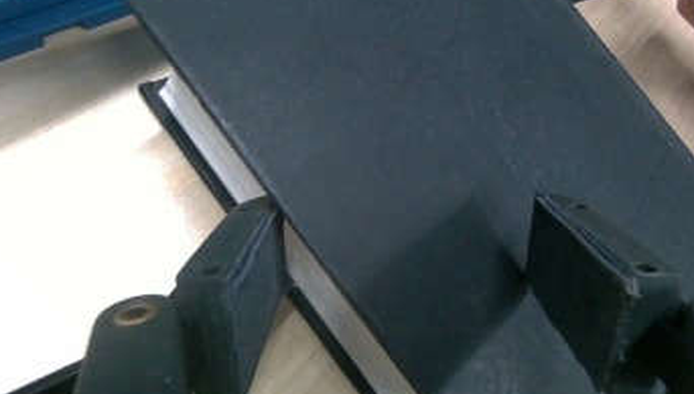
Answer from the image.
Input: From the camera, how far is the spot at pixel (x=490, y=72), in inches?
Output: 4.9in.
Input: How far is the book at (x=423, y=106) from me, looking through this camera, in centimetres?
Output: 10.5cm.
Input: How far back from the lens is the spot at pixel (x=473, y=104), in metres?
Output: 0.114m.
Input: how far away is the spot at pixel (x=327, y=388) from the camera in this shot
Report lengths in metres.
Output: 0.117m.
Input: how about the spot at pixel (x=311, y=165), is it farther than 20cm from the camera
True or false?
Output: False.
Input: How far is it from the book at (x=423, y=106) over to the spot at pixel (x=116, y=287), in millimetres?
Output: 86mm.
